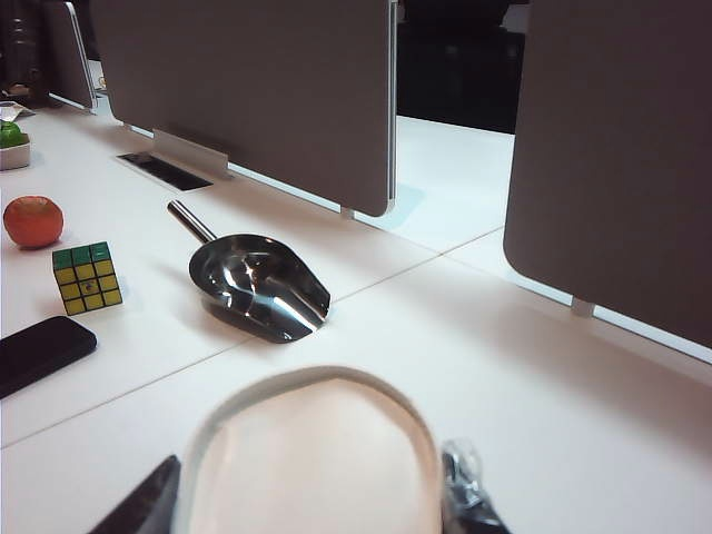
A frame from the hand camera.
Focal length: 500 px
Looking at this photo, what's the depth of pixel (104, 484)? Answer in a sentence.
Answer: Looking through the camera, pixel (104, 484) is about 35.6 centimetres away.
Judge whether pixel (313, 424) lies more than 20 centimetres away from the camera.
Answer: nope
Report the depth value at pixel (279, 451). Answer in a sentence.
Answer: The distance between the lens and pixel (279, 451) is 9.9 centimetres.
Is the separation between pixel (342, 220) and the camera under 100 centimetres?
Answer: yep
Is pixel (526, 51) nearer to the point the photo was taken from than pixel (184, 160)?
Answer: yep
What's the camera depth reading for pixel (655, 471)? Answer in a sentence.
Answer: The distance from the camera to pixel (655, 471) is 36.1 centimetres.
